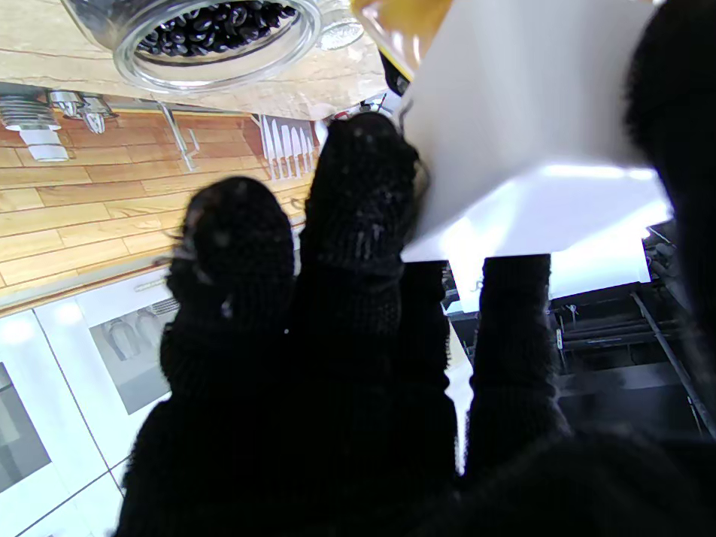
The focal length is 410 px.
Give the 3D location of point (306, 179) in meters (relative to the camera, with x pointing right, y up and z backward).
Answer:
(-0.125, 0.220, -1.017)

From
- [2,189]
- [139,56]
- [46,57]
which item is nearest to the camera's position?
[139,56]

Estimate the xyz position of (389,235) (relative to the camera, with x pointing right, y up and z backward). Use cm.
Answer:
(0.6, 0.6, -7.6)

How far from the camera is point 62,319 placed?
20.39 inches

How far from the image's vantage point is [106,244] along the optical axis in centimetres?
58.7

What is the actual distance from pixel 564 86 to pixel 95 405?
2.007 ft

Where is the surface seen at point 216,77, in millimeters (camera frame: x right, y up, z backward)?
(-81, 110, -239)

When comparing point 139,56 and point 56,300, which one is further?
point 56,300

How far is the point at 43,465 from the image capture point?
0.461 metres

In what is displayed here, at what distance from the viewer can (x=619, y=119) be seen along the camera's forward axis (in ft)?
0.203

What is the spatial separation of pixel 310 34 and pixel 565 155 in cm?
19.3

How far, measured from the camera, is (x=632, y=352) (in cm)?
433.5

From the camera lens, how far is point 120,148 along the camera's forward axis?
0.648m

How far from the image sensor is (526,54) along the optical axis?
6.2 centimetres

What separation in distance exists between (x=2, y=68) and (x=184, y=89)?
1.007 feet

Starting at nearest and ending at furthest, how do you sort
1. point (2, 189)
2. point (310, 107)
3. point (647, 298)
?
point (2, 189)
point (310, 107)
point (647, 298)

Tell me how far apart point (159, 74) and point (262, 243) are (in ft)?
0.646

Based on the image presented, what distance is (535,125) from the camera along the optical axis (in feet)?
0.196

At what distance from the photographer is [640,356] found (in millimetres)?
4282

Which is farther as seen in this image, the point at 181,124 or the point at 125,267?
the point at 181,124

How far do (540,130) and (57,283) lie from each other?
61.5 centimetres

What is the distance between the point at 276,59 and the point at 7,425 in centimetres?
48.1

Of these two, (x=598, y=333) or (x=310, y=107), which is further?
(x=598, y=333)
